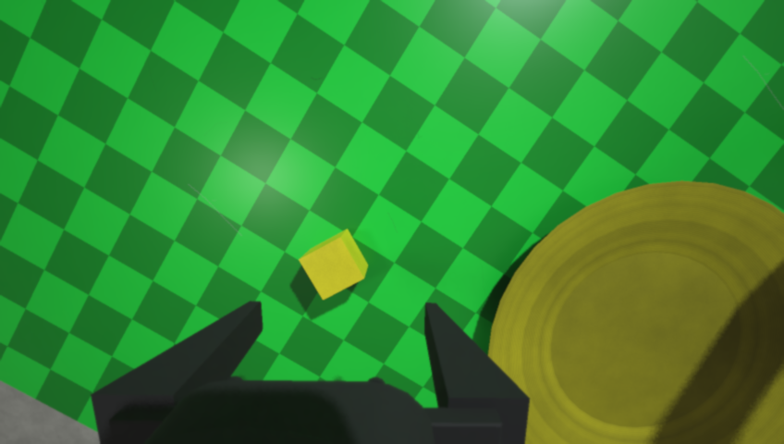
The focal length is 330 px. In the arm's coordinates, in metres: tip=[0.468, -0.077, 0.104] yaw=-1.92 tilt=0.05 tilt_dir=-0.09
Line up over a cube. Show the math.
Cube: pixel (335, 265)
Going straight down, the gripper lands at: (366, 251)
Gap right in the picture ≈ -0.019 m
Gap up in the picture ≈ -0.001 m
Picture right, in the arm's axes = (cos(yaw), sin(yaw)) = (cos(-1.92), sin(-1.92)) = (-0.342, -0.940)
Picture up, in the arm's axes = (-sin(yaw), cos(yaw)) = (0.940, -0.342)
Move = gap right · picture right + gap up · picture up = -0.019 · (-0.342, -0.940) + (-0.001) · (0.940, -0.342) = (0.006, 0.018) m
Target = tip + move = (0.468, -0.077) + (0.006, 0.018) = (0.474, -0.059) m
Distance to move = √(0.006² + 0.018²) = 0.019 m
Lined up to begin with (within 0.02 m)? 0.019 < 0.02, so yes
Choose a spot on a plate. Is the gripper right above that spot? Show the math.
Plate: pixel (652, 321)
Going straight down, the gripper lands at: (366, 251)
Gap right in the picture ≈ 0.231 m
Gap up in the picture ≈ -0.052 m
Picture right, in the arm's axes = (cos(yaw), sin(yaw)) = (cos(-1.92), sin(-1.92)) = (-0.342, -0.940)
Picture up, in the arm's axes = (-sin(yaw), cos(yaw)) = (0.940, -0.342)
Move = gap right · picture right + gap up · picture up = 0.231 · (-0.342, -0.940) + (-0.052) · (0.940, -0.342) = (-0.128, -0.199) m
Target = tip + move = (0.468, -0.077) + (-0.128, -0.199) = (0.340, -0.276) m
Distance to move = √((-0.128)² + (-0.199)²) = 0.237 m
Lined up (within 0.02 m)? 0.237 ≥ 0.02, so no
